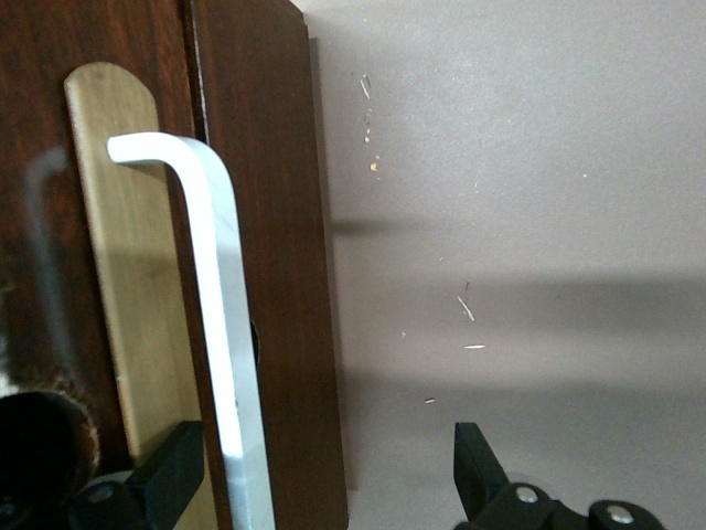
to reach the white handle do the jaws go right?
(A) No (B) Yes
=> (A) No
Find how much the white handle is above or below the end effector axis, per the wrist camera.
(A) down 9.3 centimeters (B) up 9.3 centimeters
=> (B) up 9.3 centimeters
